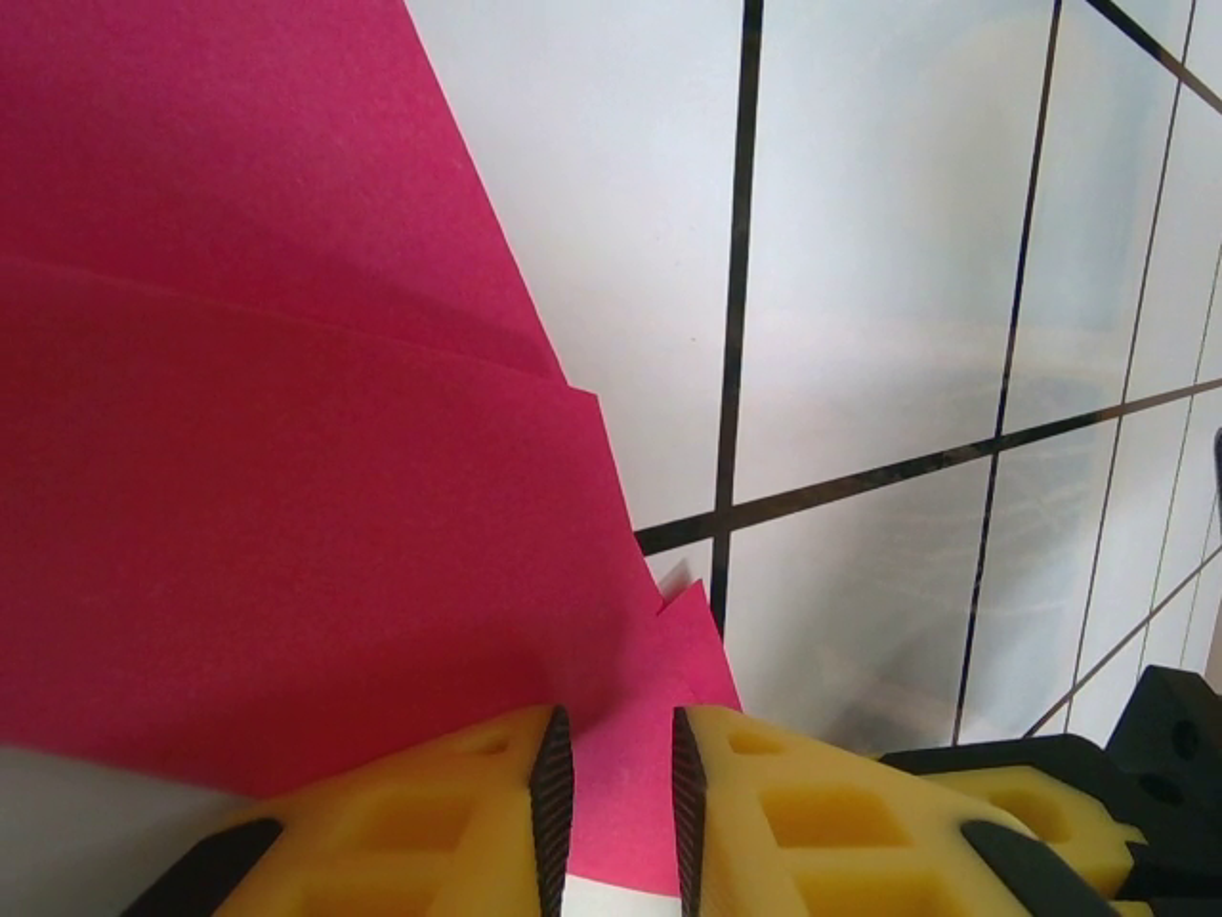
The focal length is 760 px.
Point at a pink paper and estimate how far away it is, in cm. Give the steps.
Pixel: (302, 549)
Edge pixels: (253, 792), (352, 335)
Size in the image = sqrt((352 - 253)**2 + (792 - 335)**2) = 468 px
Physical size ~ 4.2 cm
Distance from the camera = focal length * physical size / size in the image = 760 * 4.2 / 468 = 6.8 cm
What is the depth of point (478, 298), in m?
0.075
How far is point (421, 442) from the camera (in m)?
0.072
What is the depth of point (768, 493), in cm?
11.8
